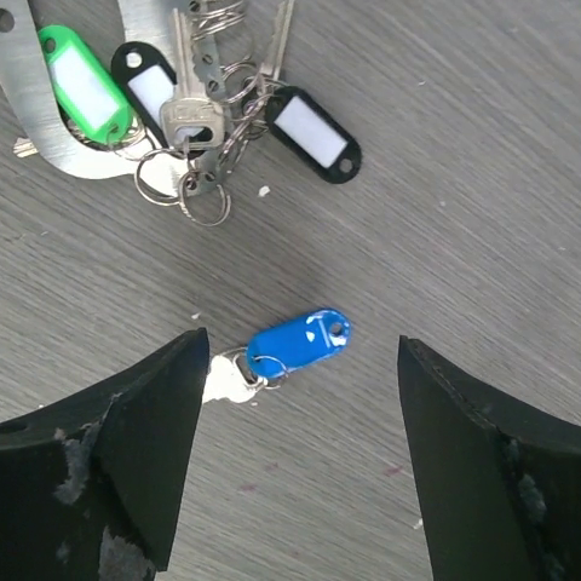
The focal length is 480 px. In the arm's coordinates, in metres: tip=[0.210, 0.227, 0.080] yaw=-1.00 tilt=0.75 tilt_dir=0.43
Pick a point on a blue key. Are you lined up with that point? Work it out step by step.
Blue key: at (298, 344)
Going straight down, the gripper lands at: (283, 310)
Error right in the image ~ 0.006 m
Error up in the image ~ -0.015 m
Image right, in the arm's axes = (cos(yaw), sin(yaw)) = (cos(-1.00), sin(-1.00)) = (0.540, -0.841)
Image up, in the arm's axes = (-sin(yaw), cos(yaw)) = (0.841, 0.540)
Move = error right * image right + error up * image up = 0.006 * (0.540, -0.841) + (-0.015) * (0.841, 0.540) = (-0.009, -0.013) m
New position = tip + move = (0.210, 0.227) + (-0.009, -0.013) = (0.201, 0.214) m
Length of the move = sqrt((-0.009)**2 + (-0.013)**2) = 0.016 m
Lined up (within 0.02 m)? 0.016 < 0.02, so yes
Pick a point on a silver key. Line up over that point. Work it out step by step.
Silver key: at (190, 114)
Going straight down, the gripper lands at: (283, 310)
Error right in the image ~ -0.038 m
Error up in the image ~ 0.083 m
Image right, in the arm's axes = (cos(yaw), sin(yaw)) = (cos(-1.00), sin(-1.00)) = (0.540, -0.841)
Image up, in the arm's axes = (-sin(yaw), cos(yaw)) = (0.841, 0.540)
Move = error right * image right + error up * image up = -0.038 * (0.540, -0.841) + 0.083 * (0.841, 0.540) = (0.049, 0.077) m
New position = tip + move = (0.210, 0.227) + (0.049, 0.077) = (0.259, 0.304) m
Length of the move = sqrt(0.049**2 + 0.077**2) = 0.091 m
Already lined up (within 0.02 m)? 0.091 >= 0.02, so no
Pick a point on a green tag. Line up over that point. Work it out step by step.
Green tag: at (87, 93)
Going straight down, the gripper lands at: (283, 310)
Error right in the image ~ -0.076 m
Error up in the image ~ 0.088 m
Image right, in the arm's axes = (cos(yaw), sin(yaw)) = (cos(-1.00), sin(-1.00)) = (0.540, -0.841)
Image up, in the arm's axes = (-sin(yaw), cos(yaw)) = (0.841, 0.540)
Move = error right * image right + error up * image up = -0.076 * (0.540, -0.841) + 0.088 * (0.841, 0.540) = (0.033, 0.111) m
New position = tip + move = (0.210, 0.227) + (0.033, 0.111) = (0.243, 0.338) m
Length of the move = sqrt(0.033**2 + 0.111**2) = 0.116 m
Already lined up (within 0.02 m)? 0.116 >= 0.02, so no
